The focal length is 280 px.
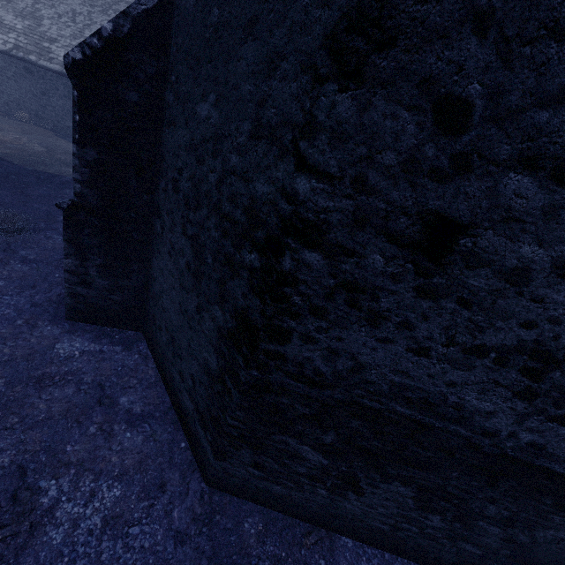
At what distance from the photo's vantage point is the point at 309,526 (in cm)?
365

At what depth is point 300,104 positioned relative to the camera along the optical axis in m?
1.83

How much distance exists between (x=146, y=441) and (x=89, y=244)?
3104mm

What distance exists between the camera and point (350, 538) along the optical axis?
145 inches

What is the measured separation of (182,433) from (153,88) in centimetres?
467

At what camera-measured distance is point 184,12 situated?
2945mm

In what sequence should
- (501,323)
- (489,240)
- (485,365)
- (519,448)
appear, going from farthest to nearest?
(519,448) > (485,365) > (501,323) > (489,240)

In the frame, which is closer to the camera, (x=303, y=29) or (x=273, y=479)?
(x=303, y=29)

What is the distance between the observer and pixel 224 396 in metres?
3.04

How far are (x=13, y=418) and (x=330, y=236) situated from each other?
4.66 m

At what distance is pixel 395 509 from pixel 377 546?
3.21 ft

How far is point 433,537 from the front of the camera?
3.31m

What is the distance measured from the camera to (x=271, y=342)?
2.44 metres

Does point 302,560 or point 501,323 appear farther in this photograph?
point 302,560

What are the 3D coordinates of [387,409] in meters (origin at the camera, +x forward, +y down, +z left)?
(2.50, 1.12, -0.94)

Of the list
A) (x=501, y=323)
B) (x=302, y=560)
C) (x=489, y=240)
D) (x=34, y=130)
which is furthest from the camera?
(x=34, y=130)

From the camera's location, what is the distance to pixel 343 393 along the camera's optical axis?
252cm

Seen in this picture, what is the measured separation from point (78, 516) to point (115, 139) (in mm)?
4512

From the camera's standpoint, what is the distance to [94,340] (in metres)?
5.01

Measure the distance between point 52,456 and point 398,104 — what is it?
5.00 m

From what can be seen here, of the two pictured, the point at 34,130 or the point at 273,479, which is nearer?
the point at 273,479

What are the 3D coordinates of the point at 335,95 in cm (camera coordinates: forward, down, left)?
(163, -108, -30)

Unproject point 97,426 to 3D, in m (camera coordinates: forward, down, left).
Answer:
(3.87, 1.98, 2.53)
